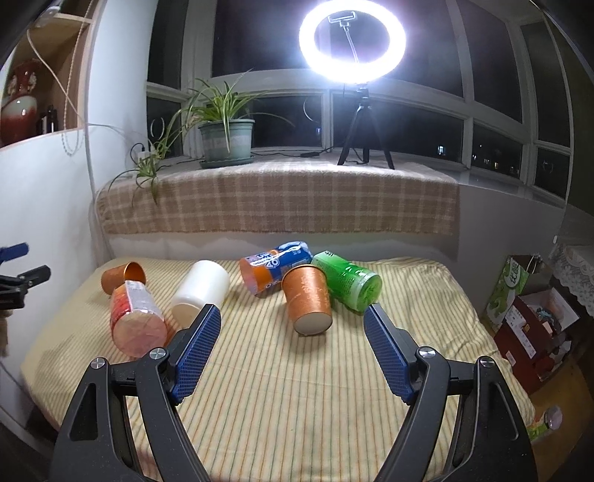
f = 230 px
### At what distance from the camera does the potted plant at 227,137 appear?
42.6 cm.

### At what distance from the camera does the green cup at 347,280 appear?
32.9 cm.

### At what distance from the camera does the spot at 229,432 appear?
16.9 cm.

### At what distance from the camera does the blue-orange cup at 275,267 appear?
37.4 cm.

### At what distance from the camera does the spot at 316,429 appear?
17.6 cm.

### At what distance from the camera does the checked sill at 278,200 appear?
44.6 cm.

